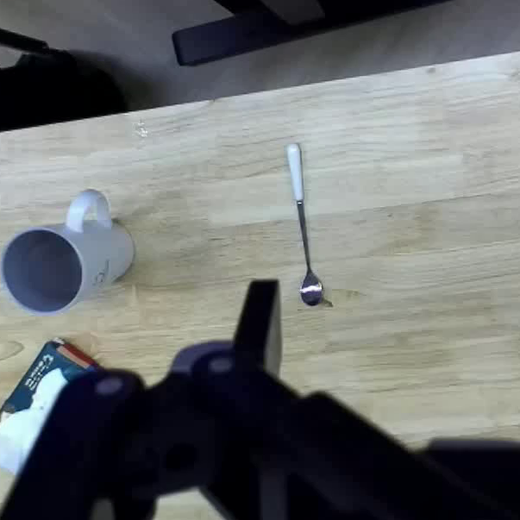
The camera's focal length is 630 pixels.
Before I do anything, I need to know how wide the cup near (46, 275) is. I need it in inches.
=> 5 inches.
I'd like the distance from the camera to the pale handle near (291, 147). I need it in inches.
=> 27 inches.
